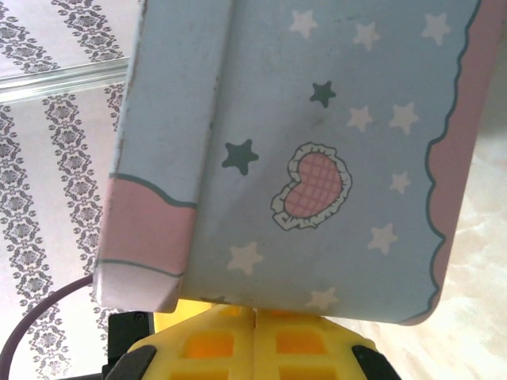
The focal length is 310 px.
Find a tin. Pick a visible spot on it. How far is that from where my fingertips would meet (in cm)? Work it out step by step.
Where the fingertips would meet: pixel (255, 311), depth ~ 9.3 cm
Tin: pixel (317, 119), depth ~ 6.2 cm
Ahead = object depth - fingertip depth = 6.2 - 9.3 = -3.1 cm
Right of the fingertips ~ 1.2 cm
Down from the fingertips ~ -5.0 cm
Total distance = sqrt(ahead**2 + right**2 + down**2) = sqrt((-3.1)**2 + 1.2**2 + (-5.0)**2) = 6.0 cm
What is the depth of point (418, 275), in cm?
7.0
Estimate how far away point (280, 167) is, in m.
0.062
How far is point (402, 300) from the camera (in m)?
0.070
